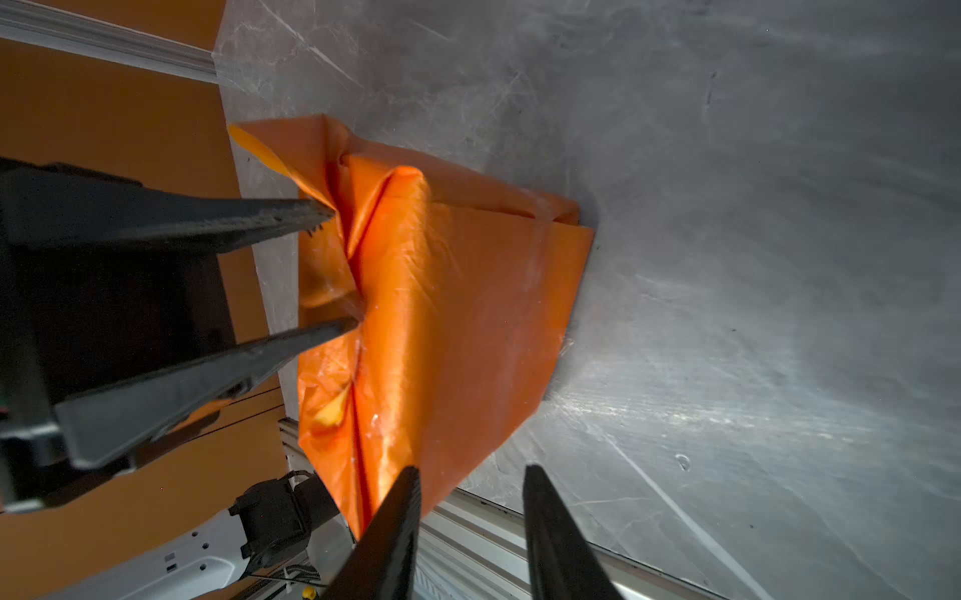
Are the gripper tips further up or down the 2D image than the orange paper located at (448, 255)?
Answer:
down
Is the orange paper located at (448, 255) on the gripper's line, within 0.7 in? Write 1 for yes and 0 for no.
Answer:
0
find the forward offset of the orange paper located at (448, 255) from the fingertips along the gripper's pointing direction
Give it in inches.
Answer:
2 in
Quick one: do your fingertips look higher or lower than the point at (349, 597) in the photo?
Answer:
higher
